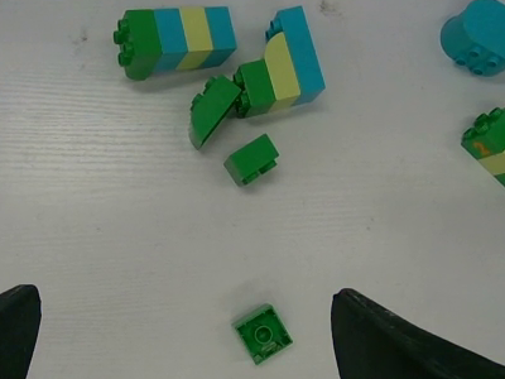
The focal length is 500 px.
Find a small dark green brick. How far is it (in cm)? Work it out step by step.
Position in the image: (261, 331)
Edges: (245, 344), (281, 322)
Apparent size = sqrt((281 - 245)^2 + (344 - 322)^2) = 42 px
True size: about 3.0 cm
Depth = focal length * true size / apparent size = 500 * 3.0 / 42 = 35.7 cm
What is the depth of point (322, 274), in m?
0.381
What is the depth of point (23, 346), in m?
0.136
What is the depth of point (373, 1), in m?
0.392
